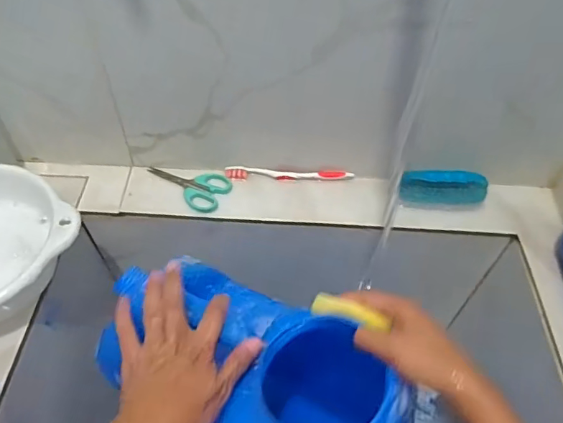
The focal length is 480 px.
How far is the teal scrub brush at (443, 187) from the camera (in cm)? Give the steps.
Opposite edges: (399, 187), (487, 187)
True span across the line of sight ≈ 11.7 cm
Span in the image = 487 - 399 = 88 px
Depth = focal length * true span / span in the image = 480 * 11.7 / 88 = 63.8 cm
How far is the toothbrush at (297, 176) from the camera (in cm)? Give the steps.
Opposite edges: (224, 172), (354, 175)
True span across the line of sight ≈ 18.1 cm
Span in the image = sqrt((354 - 224)^2 + (175 - 172)^2) = 130 px
Depth = focal length * true span / span in the image = 480 * 18.1 / 130 = 66.8 cm
